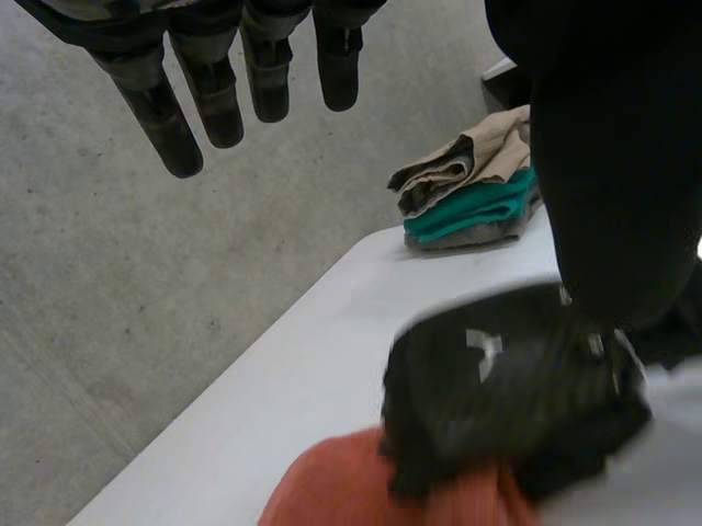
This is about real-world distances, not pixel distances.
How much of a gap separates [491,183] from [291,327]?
1.336 ft

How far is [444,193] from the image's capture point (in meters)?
0.612

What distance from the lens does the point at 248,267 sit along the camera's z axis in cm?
79.9

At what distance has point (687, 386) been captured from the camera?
0.988ft

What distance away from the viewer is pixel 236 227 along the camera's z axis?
0.791m

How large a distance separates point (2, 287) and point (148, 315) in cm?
18.3

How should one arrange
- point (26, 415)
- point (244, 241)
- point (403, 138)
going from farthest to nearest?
point (403, 138) > point (244, 241) > point (26, 415)

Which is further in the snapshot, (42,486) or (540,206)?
(540,206)

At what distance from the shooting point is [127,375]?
0.626 meters

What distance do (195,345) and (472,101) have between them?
132.3 cm

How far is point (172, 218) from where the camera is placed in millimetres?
707

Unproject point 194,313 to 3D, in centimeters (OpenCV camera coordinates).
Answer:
(-26.1, 7.8, 71.2)

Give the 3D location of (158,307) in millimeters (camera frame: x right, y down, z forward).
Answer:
(-303, 64, 671)

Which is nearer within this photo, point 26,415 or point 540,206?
point 26,415

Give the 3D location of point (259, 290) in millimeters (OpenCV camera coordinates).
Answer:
(-173, 45, 807)

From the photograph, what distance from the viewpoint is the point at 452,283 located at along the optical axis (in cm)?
59.3

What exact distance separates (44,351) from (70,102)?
0.355m

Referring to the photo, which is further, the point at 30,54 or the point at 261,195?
the point at 261,195

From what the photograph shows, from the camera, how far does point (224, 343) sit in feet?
2.441

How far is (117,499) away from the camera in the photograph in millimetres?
538

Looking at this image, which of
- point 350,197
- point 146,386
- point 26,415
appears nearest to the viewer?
point 26,415

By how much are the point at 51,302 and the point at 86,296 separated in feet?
0.139

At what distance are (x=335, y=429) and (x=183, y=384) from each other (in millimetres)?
348
